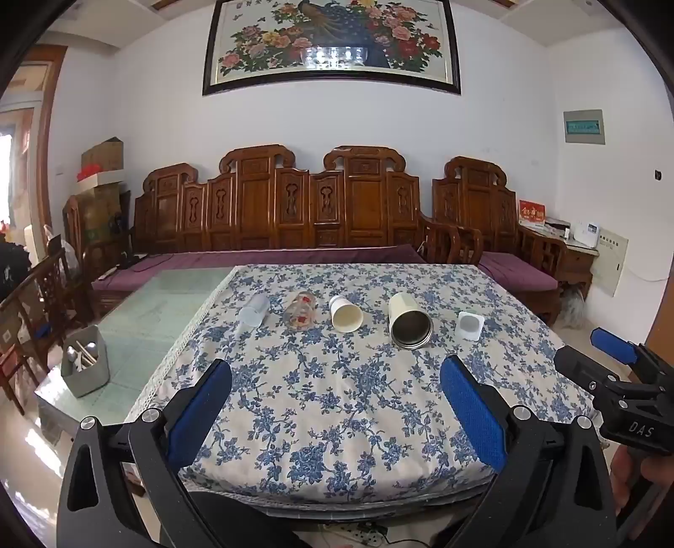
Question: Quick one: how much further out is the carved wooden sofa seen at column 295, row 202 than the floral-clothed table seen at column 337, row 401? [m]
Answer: The depth gap between the floral-clothed table seen at column 337, row 401 and the farther carved wooden sofa seen at column 295, row 202 is 1.16 m.

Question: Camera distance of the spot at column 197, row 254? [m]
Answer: The distance from the camera to the spot at column 197, row 254 comes out to 1.53 m.

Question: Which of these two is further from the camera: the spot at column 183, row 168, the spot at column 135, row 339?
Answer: Of the pair the spot at column 183, row 168 and the spot at column 135, row 339, the one farther out is the spot at column 183, row 168.

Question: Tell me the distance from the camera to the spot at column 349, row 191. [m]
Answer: The distance from the camera to the spot at column 349, row 191 comes out to 1.55 m.

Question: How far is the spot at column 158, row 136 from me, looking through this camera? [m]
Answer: The z-distance from the camera to the spot at column 158, row 136 is 1.39 m.

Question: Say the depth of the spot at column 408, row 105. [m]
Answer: The camera is separated from the spot at column 408, row 105 by 1.37 m.

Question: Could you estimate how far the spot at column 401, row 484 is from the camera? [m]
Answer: The spot at column 401, row 484 sits 0.26 m from the camera.

